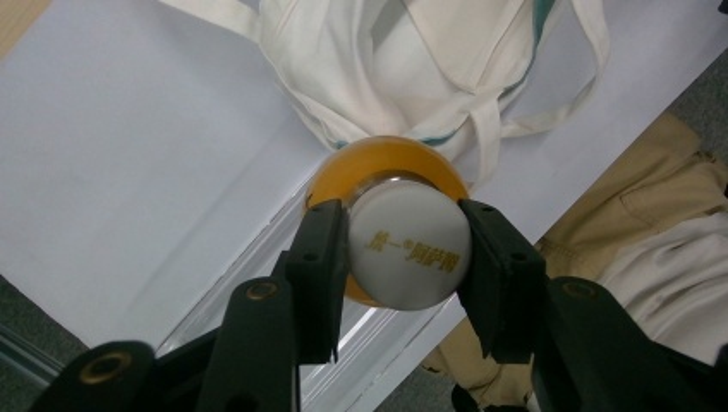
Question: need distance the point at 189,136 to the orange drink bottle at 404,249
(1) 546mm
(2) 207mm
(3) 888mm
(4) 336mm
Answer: 4

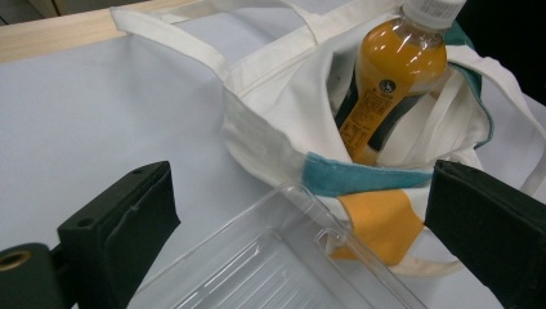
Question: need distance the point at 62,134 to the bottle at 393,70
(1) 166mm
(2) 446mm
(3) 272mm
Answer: 3

